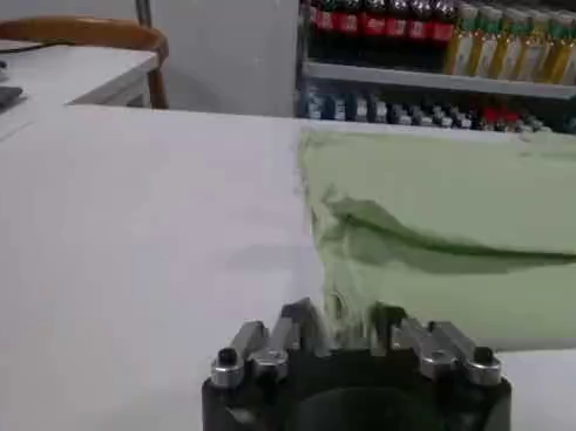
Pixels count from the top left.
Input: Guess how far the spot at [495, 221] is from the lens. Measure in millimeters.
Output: 323
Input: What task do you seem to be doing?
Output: Folding or handling a cloth
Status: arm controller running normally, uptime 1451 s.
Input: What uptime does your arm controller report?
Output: The arm controller reports an uptime of 1451 s.
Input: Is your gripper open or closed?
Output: It's open
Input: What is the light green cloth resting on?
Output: The light green cloth is resting on a white table.
